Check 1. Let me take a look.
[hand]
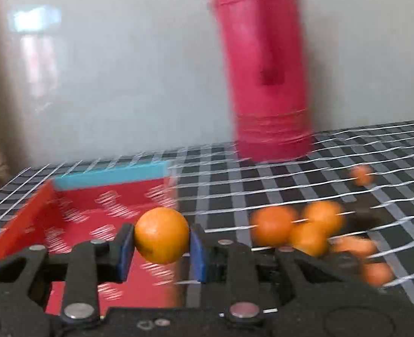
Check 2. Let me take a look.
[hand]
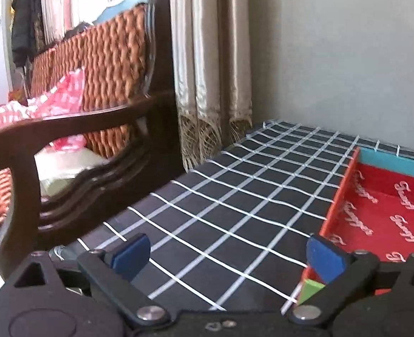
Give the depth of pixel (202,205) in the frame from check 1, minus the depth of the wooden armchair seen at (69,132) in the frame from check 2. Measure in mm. -147mm
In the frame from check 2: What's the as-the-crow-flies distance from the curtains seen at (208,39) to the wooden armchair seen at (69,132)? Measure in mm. 354mm
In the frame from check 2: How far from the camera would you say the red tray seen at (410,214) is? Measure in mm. 248mm
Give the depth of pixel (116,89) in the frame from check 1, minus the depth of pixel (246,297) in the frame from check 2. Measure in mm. 355mm
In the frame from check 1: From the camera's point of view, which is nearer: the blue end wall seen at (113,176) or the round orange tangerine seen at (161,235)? the round orange tangerine
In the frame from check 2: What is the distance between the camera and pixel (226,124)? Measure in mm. 626mm
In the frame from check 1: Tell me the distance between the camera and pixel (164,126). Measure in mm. 574mm
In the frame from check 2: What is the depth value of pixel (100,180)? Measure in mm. 635mm
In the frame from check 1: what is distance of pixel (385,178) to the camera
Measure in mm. 339mm
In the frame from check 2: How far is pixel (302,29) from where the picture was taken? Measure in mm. 517mm
